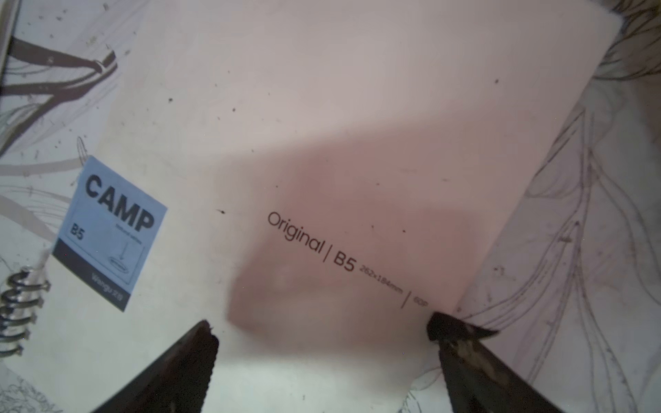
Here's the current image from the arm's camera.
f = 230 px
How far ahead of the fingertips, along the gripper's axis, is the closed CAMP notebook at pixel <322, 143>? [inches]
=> Estimated 1.7 in.
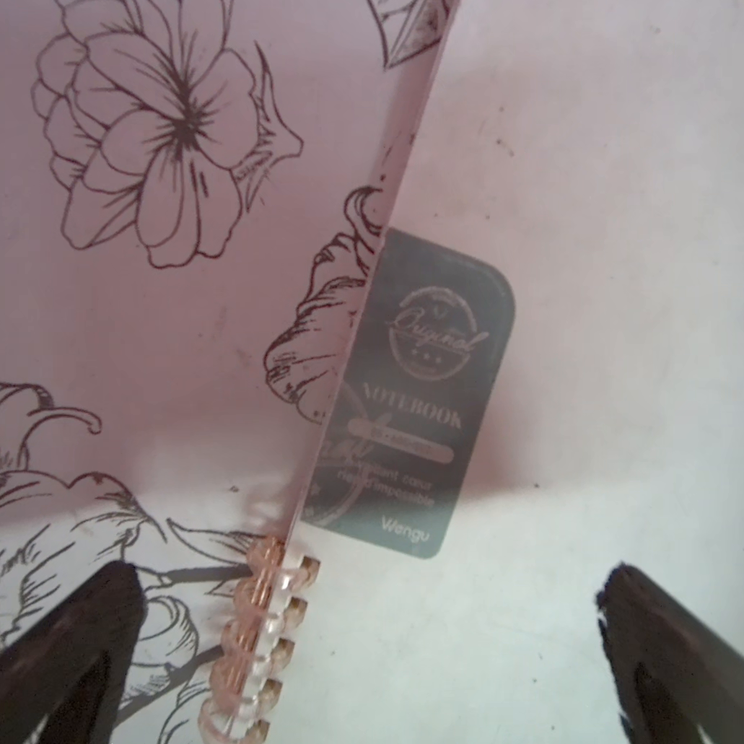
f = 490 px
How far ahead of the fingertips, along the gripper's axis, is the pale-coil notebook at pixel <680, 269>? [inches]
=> Estimated 1.7 in.
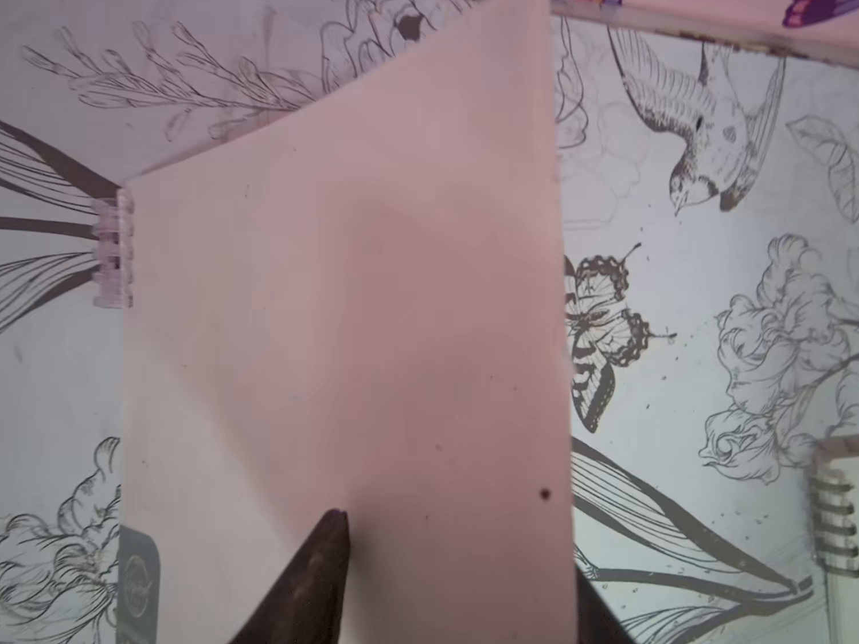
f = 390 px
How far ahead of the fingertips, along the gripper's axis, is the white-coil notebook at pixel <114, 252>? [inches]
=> Estimated 4.0 in.
